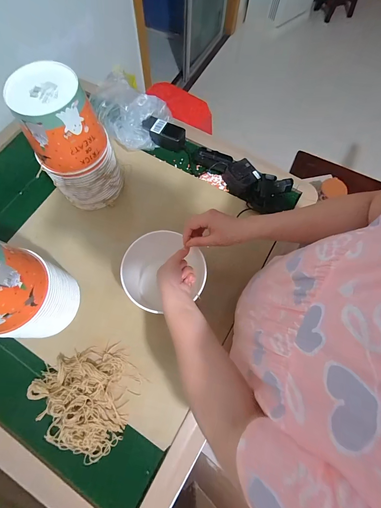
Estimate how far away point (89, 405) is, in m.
0.476
